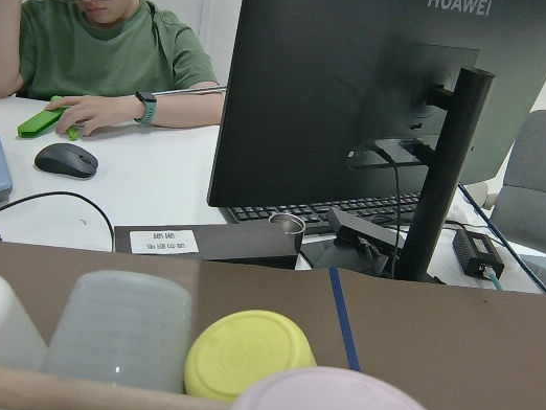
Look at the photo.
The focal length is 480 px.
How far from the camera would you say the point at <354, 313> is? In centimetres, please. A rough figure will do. Around 50 cm.
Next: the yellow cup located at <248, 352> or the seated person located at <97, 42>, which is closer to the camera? The yellow cup.
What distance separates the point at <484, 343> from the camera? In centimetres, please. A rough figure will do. Around 49 cm.
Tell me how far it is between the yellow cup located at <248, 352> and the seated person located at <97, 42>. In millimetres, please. Around 1140 mm.
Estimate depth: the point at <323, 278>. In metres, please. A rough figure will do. Around 0.53 m.
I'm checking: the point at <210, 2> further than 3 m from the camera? No.
